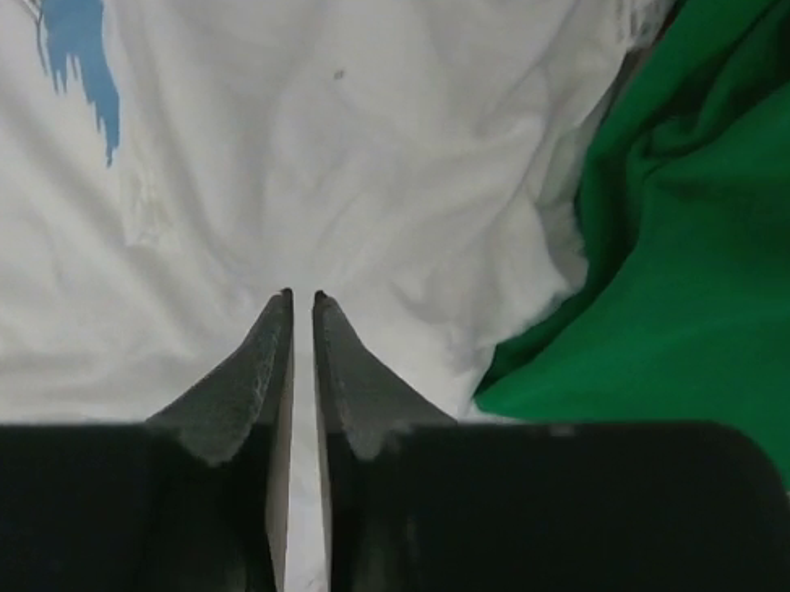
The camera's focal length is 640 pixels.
- If the robot was trying to centre the fabric at (698, 320), did its aim overshoot to the left?
(A) no (B) yes
- (B)
- Of the two sideways gaps around the cloth at (146, 83), is the gap to the left border the smaller one?
(A) no (B) yes
- (B)
- Suppose two grippers wait at opposite side edges of the image. Which one, right or left, has the longer reach to the cloth at (146, 83)?
(A) left (B) right
- (B)
